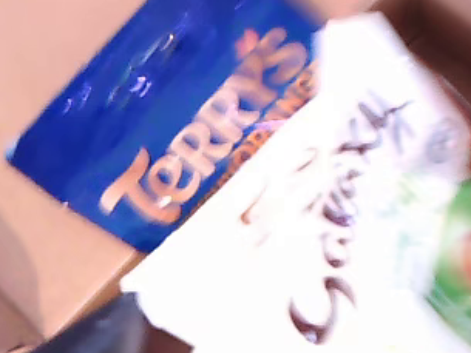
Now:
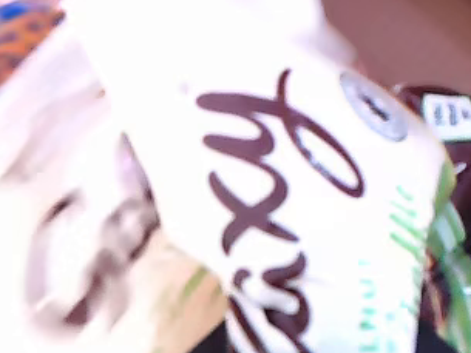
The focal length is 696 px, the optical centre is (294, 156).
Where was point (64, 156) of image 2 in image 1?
[270, 216]
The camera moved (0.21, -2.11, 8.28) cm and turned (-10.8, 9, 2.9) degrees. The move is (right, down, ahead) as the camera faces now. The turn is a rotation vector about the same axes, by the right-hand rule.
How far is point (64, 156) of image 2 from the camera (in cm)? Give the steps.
Match in image 1: (270, 216)
Lens distortion: small
With the camera's turn undone = (270, 216) rotated by (10.8, -9, -2.9) degrees = (158, 88)
Disparity in x = 158 − 64 = 94 px
Pixels from centre = 158 − 294 = -136 px
Depth = (focal length × move right − pixels from centre × move ahead) / disparity = (696 × 0.21 − (-136) × 8.28) / 94 = (146.16 − (-1126.08)) / 94 = 1272.24 / 94 = 13.5 cm
